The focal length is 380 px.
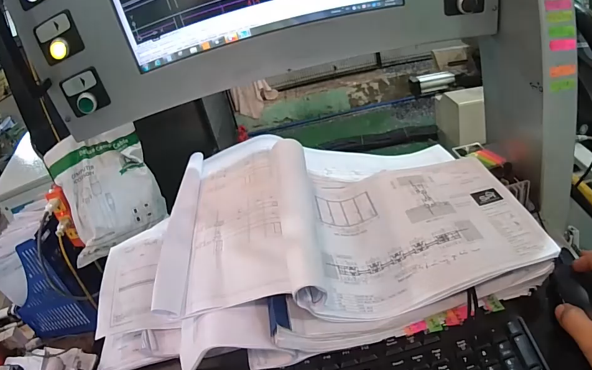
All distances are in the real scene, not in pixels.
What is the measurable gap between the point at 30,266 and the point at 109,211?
381 mm

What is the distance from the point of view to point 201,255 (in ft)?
1.366

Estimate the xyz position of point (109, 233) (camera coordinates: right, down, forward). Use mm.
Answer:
(-367, 89, 683)

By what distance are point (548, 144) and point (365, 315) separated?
0.336 metres

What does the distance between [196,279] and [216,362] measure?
0.095m

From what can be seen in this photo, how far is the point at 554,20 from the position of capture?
1.152ft

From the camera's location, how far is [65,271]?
33.54 inches

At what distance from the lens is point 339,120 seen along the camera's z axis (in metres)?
3.931

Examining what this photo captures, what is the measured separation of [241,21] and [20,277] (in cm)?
89.7

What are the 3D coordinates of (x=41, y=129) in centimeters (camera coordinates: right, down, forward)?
(-58.0, -13.3, 72.3)

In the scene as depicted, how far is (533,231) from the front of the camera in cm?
36.4

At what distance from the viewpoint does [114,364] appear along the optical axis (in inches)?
15.31

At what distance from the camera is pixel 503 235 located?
36.5 centimetres

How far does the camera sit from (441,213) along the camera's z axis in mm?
416

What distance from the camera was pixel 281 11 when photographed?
42.7 centimetres

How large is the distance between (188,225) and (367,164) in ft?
0.953

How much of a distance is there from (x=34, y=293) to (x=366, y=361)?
956 millimetres

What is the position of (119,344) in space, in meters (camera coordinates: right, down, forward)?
(-0.230, 0.198, 0.421)
